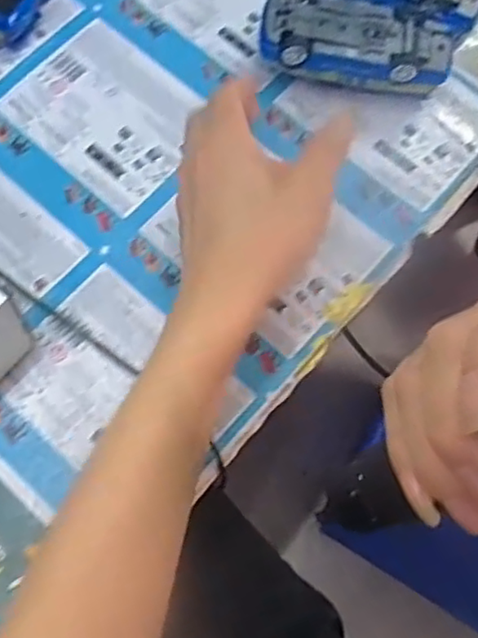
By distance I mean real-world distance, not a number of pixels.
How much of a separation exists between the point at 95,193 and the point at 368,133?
197mm

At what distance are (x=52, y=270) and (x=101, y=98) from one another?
14.0cm

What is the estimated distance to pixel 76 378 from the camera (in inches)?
15.03

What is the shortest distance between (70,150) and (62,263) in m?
0.087

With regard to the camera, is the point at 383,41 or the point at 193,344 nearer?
the point at 193,344

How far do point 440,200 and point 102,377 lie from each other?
0.851 ft

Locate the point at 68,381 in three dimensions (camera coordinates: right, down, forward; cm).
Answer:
(-10.8, 4.0, 38.0)

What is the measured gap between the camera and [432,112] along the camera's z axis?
48.5 cm

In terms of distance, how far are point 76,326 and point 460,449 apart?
0.264 metres

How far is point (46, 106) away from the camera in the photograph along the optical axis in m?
0.445

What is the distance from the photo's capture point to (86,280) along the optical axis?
40.3 cm

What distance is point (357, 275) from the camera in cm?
43.3

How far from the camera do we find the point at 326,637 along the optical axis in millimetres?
511

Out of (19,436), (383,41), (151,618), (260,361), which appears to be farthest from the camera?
(383,41)

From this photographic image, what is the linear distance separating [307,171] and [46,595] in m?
0.230

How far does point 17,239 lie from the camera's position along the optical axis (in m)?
0.407

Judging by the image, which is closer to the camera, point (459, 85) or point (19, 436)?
point (19, 436)

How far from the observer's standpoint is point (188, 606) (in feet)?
1.553

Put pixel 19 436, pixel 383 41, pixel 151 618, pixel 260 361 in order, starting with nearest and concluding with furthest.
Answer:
pixel 151 618
pixel 19 436
pixel 260 361
pixel 383 41

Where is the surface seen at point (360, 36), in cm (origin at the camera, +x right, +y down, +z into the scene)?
(7.9, -19.0, 45.1)

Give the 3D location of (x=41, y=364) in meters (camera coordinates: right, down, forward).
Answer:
(-0.126, 0.029, 0.381)

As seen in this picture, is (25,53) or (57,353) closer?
(57,353)

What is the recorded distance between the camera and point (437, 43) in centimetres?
45.7
